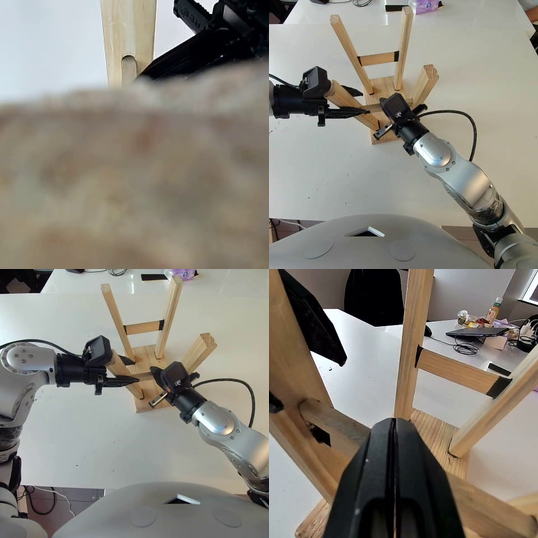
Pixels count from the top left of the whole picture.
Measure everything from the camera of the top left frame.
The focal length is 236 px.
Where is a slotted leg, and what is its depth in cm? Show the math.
Position in the image: (129, 14)
Edges: (102, 19), (155, 19)
Size in the image = 155 − 102 = 53 px
Physical size ≈ 3.1 cm
Distance from the camera = focal length × physical size / size in the image = 236 × 3.1 / 53 = 13.8 cm
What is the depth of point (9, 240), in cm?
6.5
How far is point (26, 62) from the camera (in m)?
0.456
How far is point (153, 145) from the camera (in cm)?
7.8
